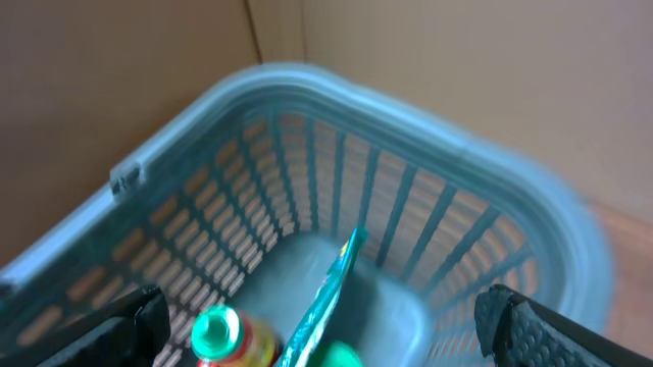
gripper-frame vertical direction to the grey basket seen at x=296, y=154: down
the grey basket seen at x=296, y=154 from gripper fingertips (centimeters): 26
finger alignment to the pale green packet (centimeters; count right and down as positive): [-2, 17]
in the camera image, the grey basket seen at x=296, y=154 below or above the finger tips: above
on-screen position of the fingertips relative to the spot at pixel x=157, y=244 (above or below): below
